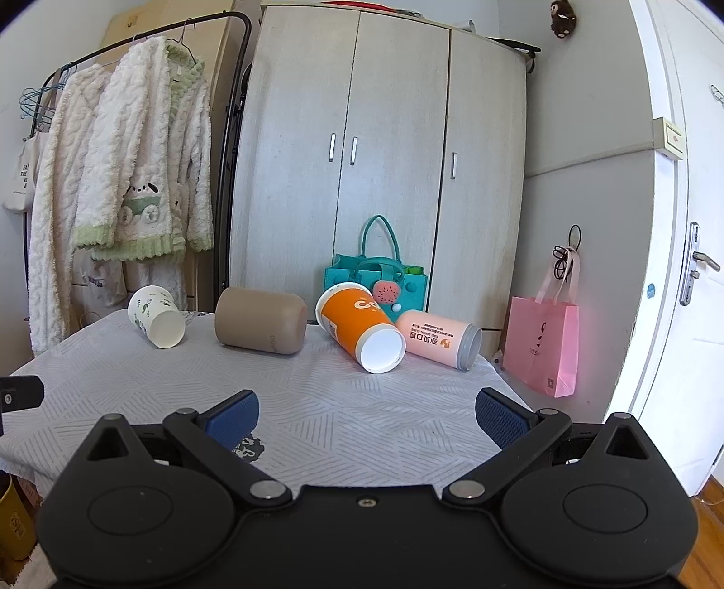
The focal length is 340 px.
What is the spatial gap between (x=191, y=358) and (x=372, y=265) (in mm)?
714

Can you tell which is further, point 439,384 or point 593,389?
point 593,389

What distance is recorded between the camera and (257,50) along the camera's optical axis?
2.830 feet

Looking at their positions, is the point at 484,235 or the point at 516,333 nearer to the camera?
the point at 516,333

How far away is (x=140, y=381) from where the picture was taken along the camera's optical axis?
0.290 metres

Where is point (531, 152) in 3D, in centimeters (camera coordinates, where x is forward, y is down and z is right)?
(112.1, -65.8, 66.7)

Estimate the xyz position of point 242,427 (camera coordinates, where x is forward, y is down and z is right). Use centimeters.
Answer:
(10.9, 3.9, -4.3)

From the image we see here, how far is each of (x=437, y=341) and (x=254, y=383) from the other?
0.761 feet

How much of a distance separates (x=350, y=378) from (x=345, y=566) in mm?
336

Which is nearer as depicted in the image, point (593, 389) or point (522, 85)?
point (593, 389)

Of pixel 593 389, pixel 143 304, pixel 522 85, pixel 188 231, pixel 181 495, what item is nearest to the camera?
pixel 181 495

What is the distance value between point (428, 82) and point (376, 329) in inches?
42.24

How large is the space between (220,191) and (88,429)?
1.015 m

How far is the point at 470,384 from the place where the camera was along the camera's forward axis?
15.57 inches

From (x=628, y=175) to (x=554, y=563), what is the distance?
964 mm

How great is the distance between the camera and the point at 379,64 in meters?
0.948

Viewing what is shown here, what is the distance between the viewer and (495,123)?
3.496 feet

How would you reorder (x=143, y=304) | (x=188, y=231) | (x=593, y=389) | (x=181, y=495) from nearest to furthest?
(x=181, y=495) < (x=143, y=304) < (x=593, y=389) < (x=188, y=231)

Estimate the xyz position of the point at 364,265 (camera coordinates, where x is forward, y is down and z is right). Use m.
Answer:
(1.011, -0.153, -0.003)

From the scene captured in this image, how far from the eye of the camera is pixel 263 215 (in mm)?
1046

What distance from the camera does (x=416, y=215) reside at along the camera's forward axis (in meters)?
1.122

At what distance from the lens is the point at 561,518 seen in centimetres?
4.3

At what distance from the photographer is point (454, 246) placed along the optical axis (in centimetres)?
117.4
